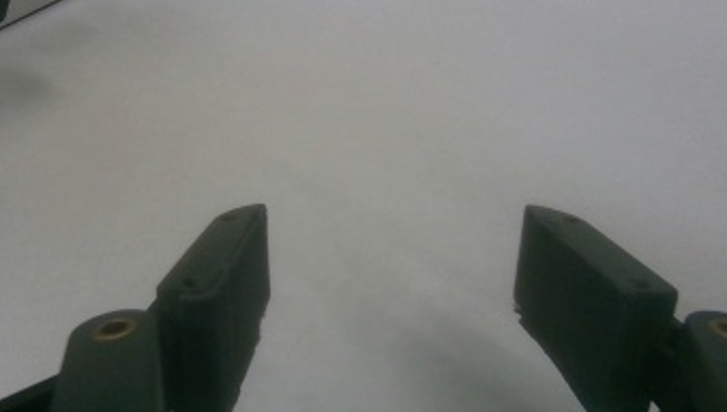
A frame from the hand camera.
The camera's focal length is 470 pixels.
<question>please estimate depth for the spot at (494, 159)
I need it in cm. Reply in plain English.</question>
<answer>Around 17.6 centimetres.</answer>
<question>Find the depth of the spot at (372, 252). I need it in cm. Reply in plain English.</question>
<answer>Maybe 15.9 centimetres.</answer>
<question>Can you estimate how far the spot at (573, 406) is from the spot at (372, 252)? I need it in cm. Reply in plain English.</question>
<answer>~7.4 centimetres</answer>
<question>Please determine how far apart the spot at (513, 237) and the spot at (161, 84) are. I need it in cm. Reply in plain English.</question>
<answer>18.9 centimetres or so.</answer>
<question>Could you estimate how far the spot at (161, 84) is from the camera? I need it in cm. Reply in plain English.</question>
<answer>Around 23.7 centimetres.</answer>
